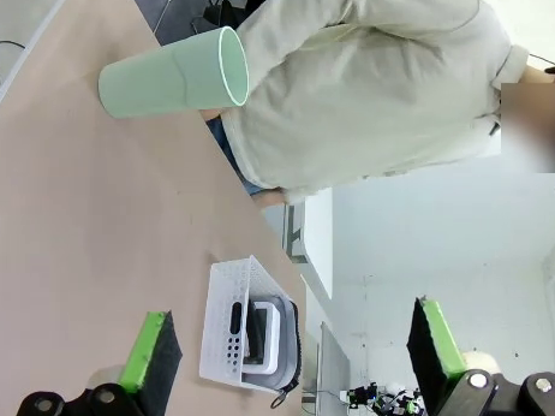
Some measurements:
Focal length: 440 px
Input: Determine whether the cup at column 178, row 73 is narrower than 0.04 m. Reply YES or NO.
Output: NO.
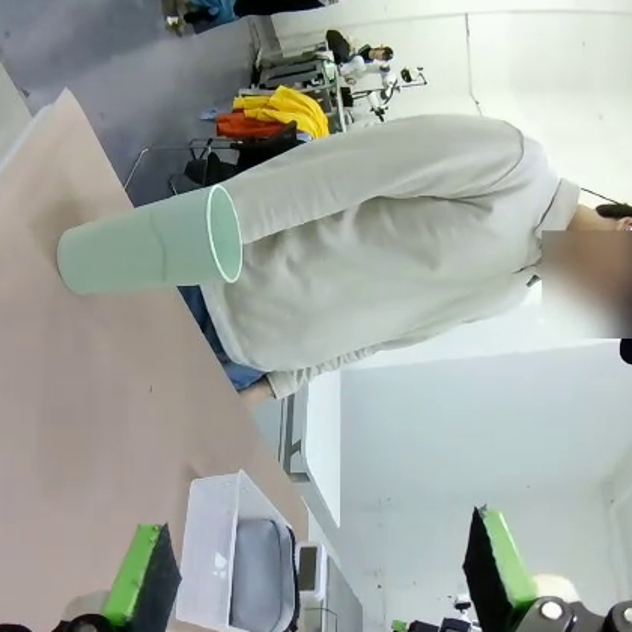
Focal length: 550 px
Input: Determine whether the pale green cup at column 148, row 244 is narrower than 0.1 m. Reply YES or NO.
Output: YES.
